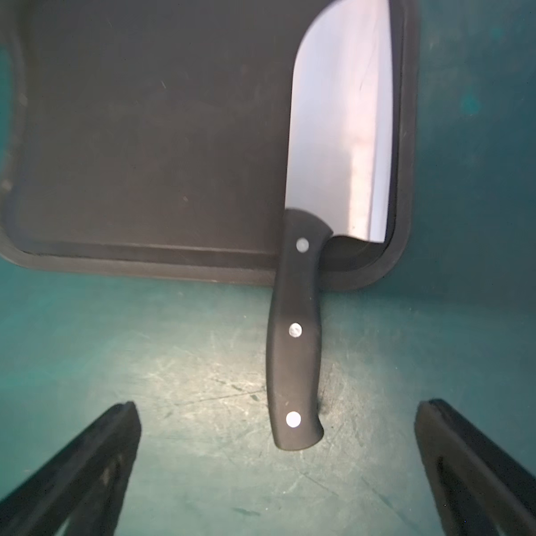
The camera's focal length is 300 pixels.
Q: How far left/right, up/down and in/out from the fingertips is the knife @ (342,140)?
A: right 4.2 centimeters, up 6.7 centimeters and forward 14.5 centimeters
